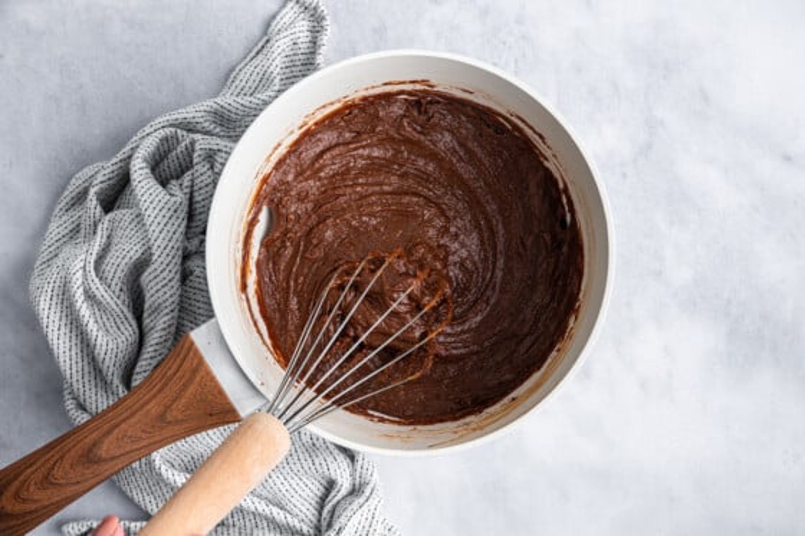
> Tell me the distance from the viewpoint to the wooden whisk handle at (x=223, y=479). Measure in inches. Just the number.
23.4
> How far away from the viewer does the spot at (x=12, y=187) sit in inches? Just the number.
30.3
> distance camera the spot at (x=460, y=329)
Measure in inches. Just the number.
28.4
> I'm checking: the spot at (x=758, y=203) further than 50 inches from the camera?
no
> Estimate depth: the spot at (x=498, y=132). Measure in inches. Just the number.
28.2
